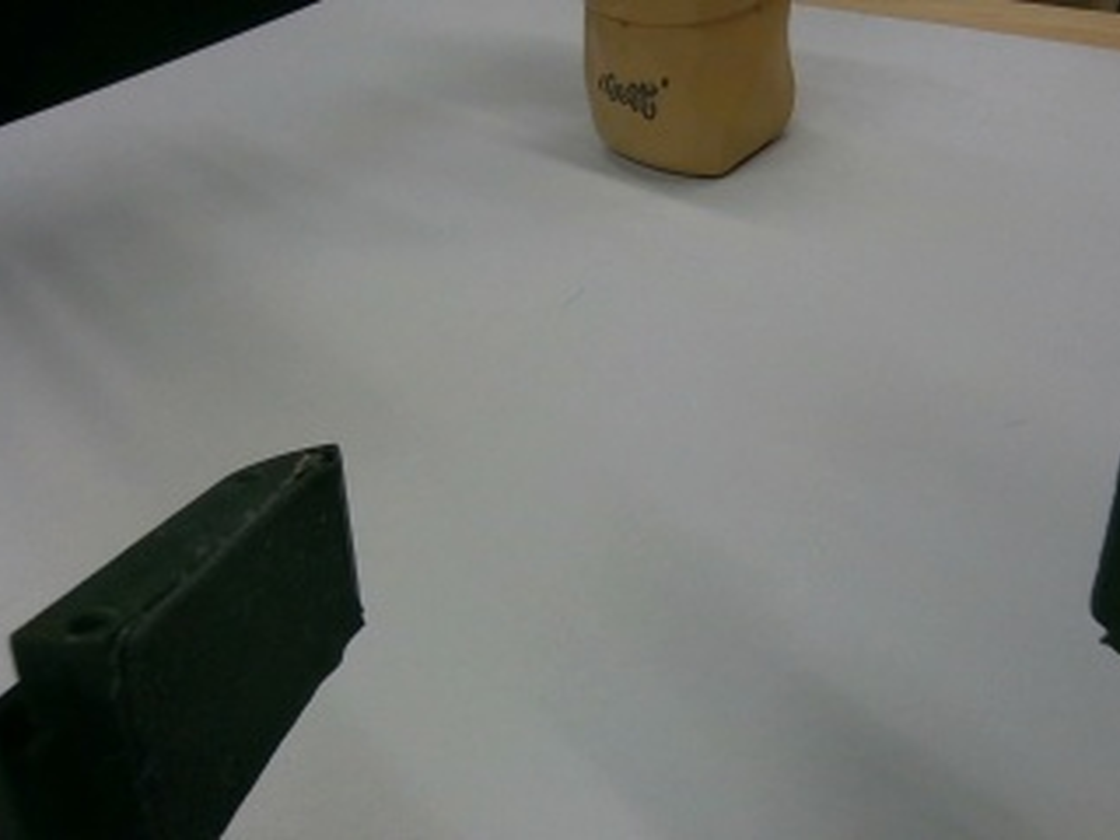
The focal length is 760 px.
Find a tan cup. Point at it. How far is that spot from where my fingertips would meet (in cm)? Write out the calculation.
Where the fingertips would meet: at (713, 463), depth ≈ 11.2 cm
Tan cup: at (687, 68), depth ≈ 26.6 cm
Forward = object depth − fingertip depth = 26.6 − 11.2 = 15.4 cm
Right of the fingertips ≈ 0.3 cm
Down from the fingertips ≈ -13.0 cm
Straight-line distance = √(forward² + right² + down²) = √(15.4² + 0.3² + (-13.0)²) = 20.2 cm
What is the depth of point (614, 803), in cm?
14.0
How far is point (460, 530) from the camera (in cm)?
19.2
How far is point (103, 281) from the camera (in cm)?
31.3
